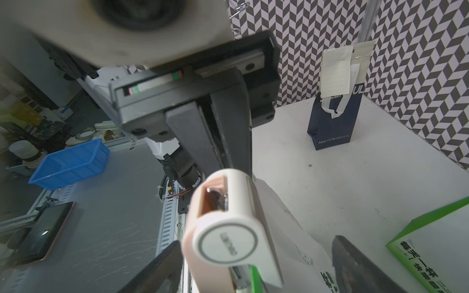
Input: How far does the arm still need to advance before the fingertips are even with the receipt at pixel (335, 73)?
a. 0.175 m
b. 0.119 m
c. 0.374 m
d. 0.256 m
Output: c. 0.374 m
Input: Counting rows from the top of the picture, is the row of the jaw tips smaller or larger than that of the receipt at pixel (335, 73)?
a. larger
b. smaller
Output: a. larger
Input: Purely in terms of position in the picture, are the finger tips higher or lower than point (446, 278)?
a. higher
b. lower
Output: a. higher
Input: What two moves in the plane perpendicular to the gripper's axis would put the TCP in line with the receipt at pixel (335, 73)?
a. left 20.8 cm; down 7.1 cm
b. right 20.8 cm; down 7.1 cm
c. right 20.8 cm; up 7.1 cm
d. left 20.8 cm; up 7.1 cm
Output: c. right 20.8 cm; up 7.1 cm
